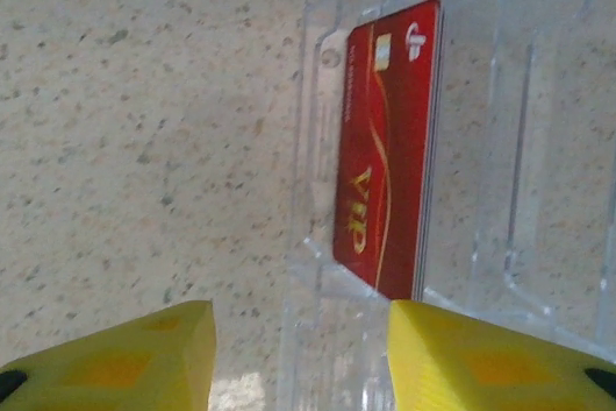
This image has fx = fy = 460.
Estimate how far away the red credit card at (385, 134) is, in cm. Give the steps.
Actual span ≈ 8.6 cm
Edge pixels: (374, 288), (395, 13)
Span in pixels = √((395 - 374)² + (288 - 13)²) = 276 px
Depth = focal length · actual span / span in pixels = 460 · 8.6 / 276 = 14.3 cm
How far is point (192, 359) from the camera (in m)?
0.076
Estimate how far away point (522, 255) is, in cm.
19.2
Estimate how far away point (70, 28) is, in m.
0.158
